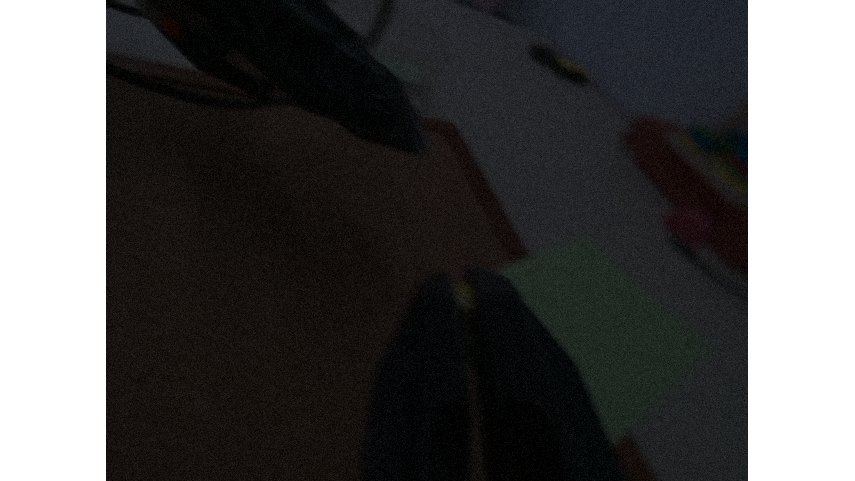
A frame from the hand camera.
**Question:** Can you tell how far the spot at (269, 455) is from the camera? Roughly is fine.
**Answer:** 142 millimeters

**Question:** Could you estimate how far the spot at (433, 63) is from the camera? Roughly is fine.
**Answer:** 414 millimeters

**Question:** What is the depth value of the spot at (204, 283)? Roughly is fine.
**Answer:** 172 millimeters

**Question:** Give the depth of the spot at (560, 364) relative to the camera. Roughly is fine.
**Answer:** 66 millimeters

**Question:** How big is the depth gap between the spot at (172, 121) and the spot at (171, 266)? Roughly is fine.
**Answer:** 57 millimeters

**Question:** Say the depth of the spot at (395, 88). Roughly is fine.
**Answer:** 129 millimeters

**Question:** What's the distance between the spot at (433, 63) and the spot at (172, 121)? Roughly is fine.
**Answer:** 270 millimeters

